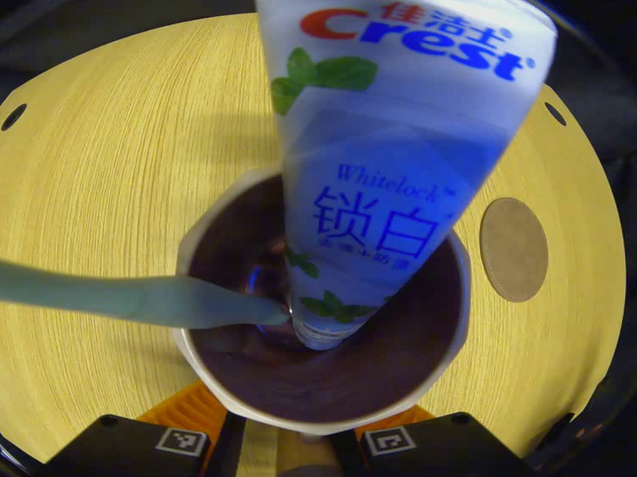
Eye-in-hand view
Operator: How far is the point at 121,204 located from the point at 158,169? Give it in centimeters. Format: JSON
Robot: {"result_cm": 5.7}
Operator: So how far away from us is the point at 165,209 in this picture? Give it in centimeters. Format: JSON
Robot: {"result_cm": 22.4}
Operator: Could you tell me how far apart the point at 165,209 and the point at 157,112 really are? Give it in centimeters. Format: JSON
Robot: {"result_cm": 15.5}
